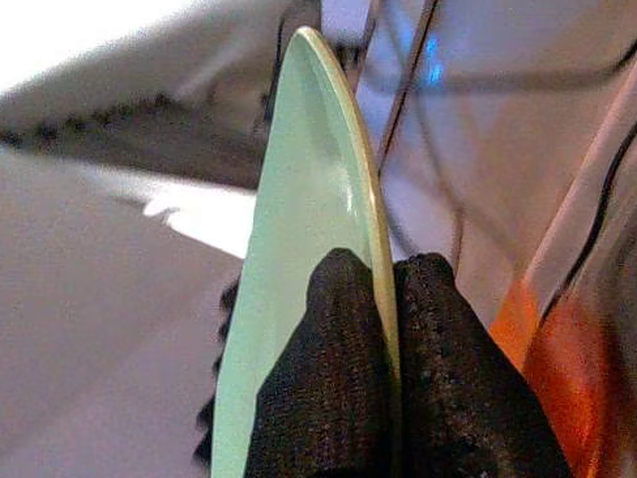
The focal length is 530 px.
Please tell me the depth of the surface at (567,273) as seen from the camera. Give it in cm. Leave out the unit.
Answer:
44.8
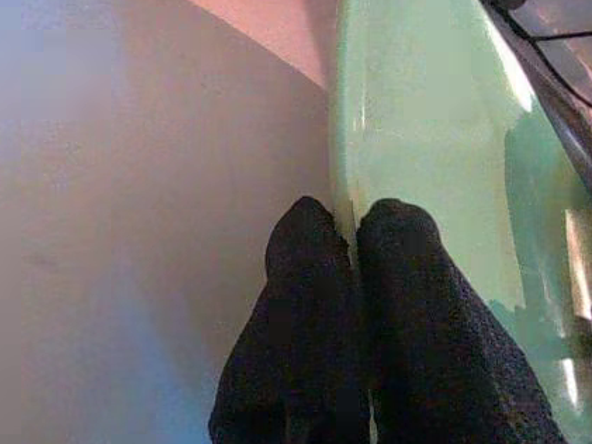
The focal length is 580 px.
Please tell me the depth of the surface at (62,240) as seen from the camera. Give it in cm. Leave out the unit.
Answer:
11.6
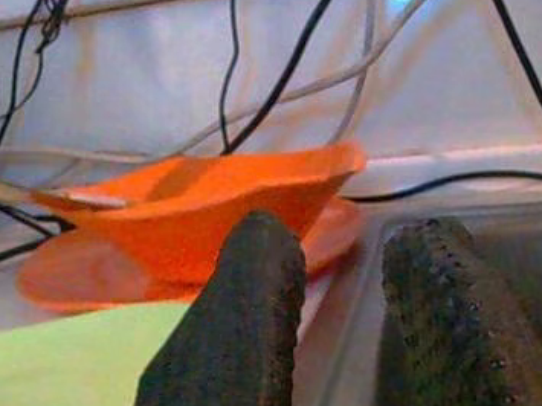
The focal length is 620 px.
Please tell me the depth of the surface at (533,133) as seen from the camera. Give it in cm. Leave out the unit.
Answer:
49.7
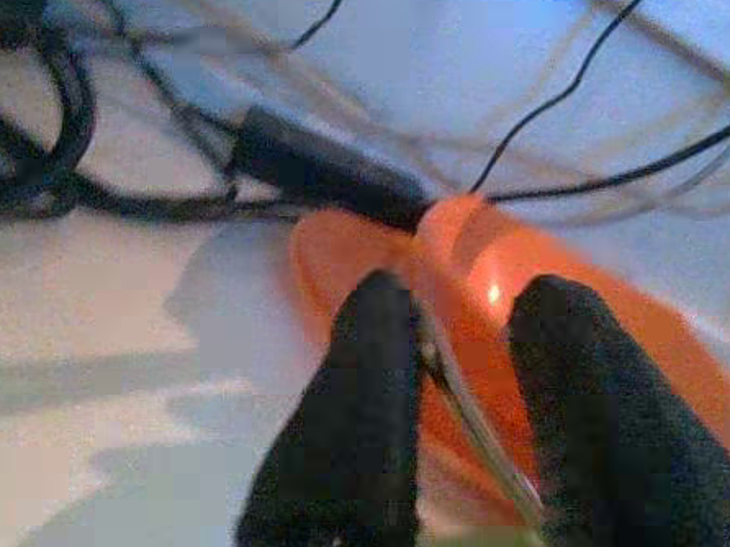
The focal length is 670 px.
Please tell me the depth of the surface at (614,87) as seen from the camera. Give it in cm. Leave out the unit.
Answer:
45.2
